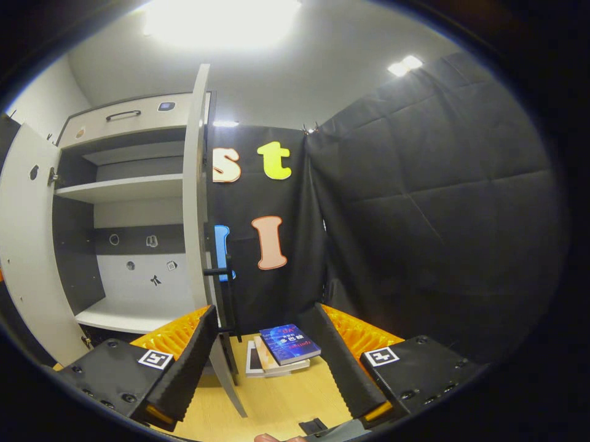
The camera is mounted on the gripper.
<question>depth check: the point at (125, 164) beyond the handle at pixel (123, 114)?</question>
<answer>Yes.</answer>
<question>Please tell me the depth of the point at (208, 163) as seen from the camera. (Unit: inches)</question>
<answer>About 15.5 inches.</answer>
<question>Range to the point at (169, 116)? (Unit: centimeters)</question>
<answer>About 36.8 centimeters.</answer>
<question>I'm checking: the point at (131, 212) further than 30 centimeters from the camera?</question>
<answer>Yes.</answer>
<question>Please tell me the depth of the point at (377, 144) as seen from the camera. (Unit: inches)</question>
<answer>About 28.7 inches.</answer>
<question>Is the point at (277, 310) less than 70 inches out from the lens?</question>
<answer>Yes.</answer>
